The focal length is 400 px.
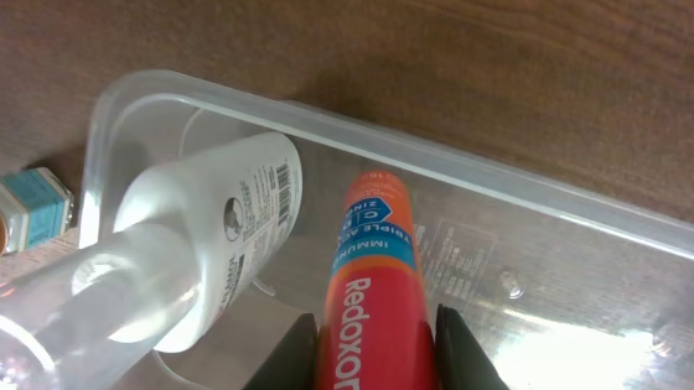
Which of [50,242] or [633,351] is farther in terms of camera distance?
[50,242]

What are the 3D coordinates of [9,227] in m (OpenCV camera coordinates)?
(-0.164, 0.016, 0.199)

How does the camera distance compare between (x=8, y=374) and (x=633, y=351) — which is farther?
(x=633, y=351)

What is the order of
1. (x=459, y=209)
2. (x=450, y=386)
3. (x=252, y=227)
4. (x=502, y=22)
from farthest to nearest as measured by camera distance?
1. (x=459, y=209)
2. (x=502, y=22)
3. (x=252, y=227)
4. (x=450, y=386)

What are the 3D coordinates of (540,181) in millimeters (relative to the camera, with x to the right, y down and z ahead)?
(94, -7, 192)

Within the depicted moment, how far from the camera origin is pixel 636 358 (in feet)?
0.681

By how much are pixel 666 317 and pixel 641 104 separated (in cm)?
11.0

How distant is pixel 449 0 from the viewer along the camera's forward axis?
17.7 cm

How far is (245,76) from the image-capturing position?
7.91 inches

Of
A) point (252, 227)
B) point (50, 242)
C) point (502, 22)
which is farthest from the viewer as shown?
point (50, 242)

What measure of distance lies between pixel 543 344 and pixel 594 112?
0.124 m

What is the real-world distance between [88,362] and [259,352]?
16.7 centimetres

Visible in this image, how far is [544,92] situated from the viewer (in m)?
0.181

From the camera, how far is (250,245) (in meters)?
0.145

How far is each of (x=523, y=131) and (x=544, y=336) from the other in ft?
0.363

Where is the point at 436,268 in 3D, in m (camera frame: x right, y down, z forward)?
(0.048, 0.038, 0.211)

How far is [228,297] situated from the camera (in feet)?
0.456

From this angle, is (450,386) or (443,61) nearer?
(450,386)

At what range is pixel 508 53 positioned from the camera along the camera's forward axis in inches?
7.04

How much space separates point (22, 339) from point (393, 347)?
7.0cm

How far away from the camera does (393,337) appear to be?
0.264ft

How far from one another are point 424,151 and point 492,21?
0.066 metres

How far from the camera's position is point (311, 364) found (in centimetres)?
8.2
